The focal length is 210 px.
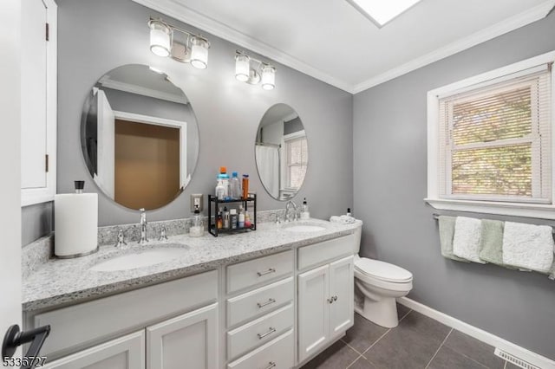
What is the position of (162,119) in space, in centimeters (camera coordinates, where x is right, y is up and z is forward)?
(-78, 44, 140)

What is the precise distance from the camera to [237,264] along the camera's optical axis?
1.07 metres

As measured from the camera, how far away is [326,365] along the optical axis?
4.70 ft

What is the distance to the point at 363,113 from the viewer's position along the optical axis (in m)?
2.51

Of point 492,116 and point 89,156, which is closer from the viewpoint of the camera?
point 89,156

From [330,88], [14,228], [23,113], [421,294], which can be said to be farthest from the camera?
[330,88]

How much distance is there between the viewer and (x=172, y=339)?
89 centimetres

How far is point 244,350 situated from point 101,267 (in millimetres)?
840

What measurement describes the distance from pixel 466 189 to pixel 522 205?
38 centimetres

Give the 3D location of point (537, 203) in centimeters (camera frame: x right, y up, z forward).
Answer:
(186, -13, 147)

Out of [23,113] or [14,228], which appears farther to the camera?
[23,113]

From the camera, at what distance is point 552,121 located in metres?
1.39

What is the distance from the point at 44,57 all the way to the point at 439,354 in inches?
120

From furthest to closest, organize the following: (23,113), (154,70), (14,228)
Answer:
(154,70)
(23,113)
(14,228)

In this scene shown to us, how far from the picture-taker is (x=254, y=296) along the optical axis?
1123 mm

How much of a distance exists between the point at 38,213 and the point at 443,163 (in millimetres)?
2855

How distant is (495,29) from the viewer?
1587 millimetres

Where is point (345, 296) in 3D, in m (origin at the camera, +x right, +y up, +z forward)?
(0.54, -0.88, 1.62)

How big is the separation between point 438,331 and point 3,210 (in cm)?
262

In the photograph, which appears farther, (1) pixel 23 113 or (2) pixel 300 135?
(2) pixel 300 135

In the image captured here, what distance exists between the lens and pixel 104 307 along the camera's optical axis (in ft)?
2.45

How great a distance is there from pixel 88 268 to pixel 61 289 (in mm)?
267

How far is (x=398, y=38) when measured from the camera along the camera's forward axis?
1753 mm
